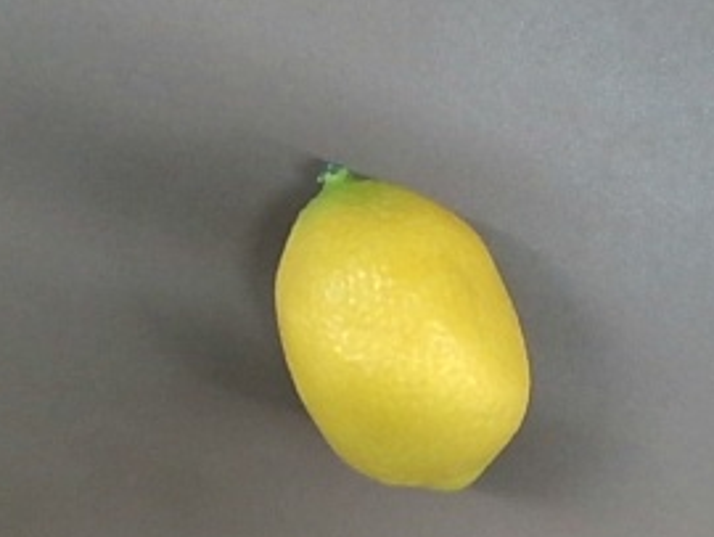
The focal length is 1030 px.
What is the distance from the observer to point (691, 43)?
0.952ft

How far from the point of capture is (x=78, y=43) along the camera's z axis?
0.309 m

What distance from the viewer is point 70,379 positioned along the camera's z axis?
32.1 centimetres

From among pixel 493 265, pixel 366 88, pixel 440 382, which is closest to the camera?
pixel 440 382

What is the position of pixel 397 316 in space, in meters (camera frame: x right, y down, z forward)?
(0.011, 0.012, 0.257)

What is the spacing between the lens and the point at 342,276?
0.260 meters

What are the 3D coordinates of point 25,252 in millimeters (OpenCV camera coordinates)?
(-99, -4, 318)

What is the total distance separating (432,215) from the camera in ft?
0.892

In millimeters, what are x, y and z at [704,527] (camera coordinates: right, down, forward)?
(108, 80, 305)

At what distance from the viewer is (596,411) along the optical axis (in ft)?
1.001

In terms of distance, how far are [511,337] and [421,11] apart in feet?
0.324

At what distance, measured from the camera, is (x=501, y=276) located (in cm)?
28.2

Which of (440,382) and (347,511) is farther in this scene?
(347,511)

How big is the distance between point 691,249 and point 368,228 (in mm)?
101

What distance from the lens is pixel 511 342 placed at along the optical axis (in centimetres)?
26.8

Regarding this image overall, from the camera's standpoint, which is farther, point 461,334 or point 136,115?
point 136,115

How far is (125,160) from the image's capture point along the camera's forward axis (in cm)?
31.2

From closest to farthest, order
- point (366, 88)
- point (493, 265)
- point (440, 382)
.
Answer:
1. point (440, 382)
2. point (493, 265)
3. point (366, 88)

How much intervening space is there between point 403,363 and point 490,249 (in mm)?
62

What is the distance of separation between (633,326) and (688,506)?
59 mm

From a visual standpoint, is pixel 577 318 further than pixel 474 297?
Yes

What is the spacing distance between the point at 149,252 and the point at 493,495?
0.128 m

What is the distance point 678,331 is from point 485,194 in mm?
71
